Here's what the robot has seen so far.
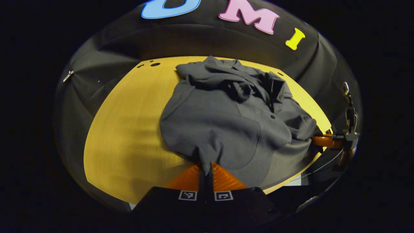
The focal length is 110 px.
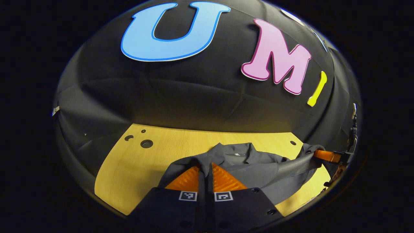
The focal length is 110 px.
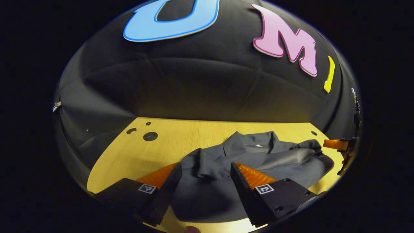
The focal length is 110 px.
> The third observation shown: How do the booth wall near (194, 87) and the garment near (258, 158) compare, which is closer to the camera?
the garment
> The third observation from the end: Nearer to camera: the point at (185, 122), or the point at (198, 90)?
the point at (185, 122)
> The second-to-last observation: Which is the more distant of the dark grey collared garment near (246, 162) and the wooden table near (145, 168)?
the dark grey collared garment
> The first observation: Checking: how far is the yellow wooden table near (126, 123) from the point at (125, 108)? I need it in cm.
6.7 cm
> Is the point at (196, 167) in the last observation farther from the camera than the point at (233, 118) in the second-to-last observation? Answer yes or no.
no
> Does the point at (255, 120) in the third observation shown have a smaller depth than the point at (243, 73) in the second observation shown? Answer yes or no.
no
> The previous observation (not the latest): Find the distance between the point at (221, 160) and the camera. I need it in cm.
32.9 cm
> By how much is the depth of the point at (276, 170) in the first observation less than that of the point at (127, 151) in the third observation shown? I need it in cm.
8.8 cm
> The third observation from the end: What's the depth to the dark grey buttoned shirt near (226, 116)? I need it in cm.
20.7 cm
